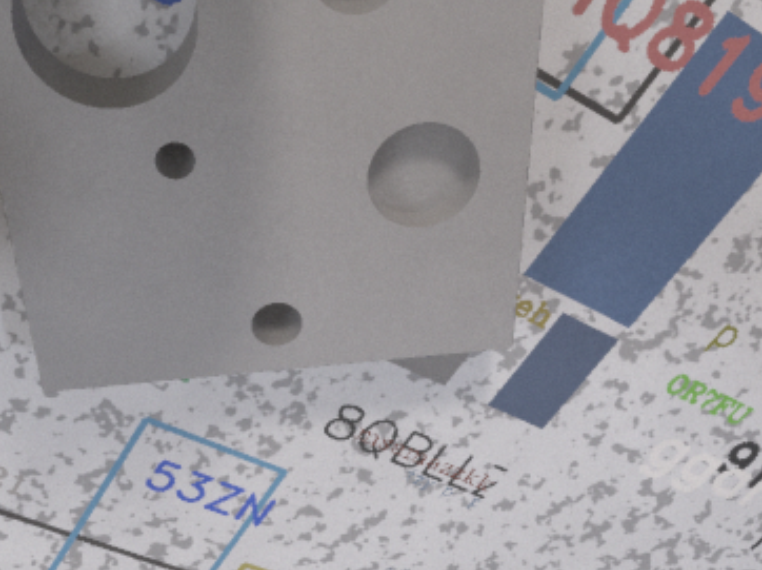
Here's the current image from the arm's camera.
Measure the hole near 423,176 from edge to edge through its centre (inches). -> 1 inch
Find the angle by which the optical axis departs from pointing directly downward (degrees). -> 33 degrees
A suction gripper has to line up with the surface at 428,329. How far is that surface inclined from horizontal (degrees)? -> 0 degrees
